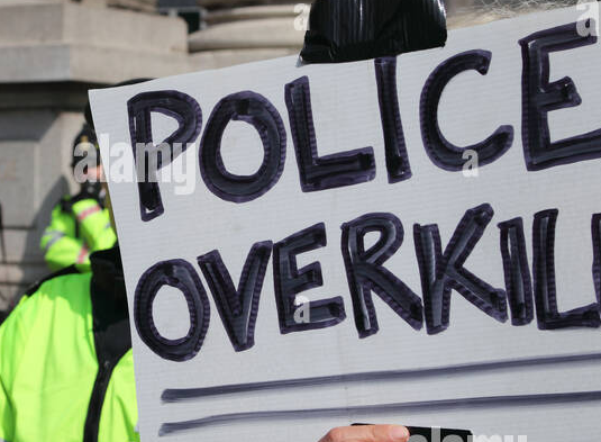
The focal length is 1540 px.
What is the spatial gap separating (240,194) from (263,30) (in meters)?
7.40

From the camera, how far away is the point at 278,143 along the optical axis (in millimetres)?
1895

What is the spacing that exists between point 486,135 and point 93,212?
6860 millimetres

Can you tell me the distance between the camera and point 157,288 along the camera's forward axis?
1.93 m

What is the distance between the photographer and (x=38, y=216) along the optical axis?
392 inches

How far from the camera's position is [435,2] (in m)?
1.85

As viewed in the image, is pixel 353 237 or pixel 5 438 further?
pixel 5 438

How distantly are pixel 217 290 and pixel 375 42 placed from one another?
36 centimetres

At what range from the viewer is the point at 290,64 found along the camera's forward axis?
1.86m

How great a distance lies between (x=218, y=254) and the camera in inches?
75.1

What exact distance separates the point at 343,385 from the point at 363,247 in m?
0.17

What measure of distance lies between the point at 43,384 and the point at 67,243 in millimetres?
5626

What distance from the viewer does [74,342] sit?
318 cm

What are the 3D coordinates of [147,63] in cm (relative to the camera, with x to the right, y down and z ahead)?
(-102, -105, 1024)

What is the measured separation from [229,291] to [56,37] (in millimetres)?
8328

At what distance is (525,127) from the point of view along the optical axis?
1823 millimetres

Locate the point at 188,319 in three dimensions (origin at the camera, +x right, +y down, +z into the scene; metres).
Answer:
(-0.14, 0.12, 1.92)

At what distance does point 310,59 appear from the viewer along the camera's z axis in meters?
1.90

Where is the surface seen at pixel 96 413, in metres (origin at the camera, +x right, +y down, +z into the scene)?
(-0.41, 0.39, 3.08)
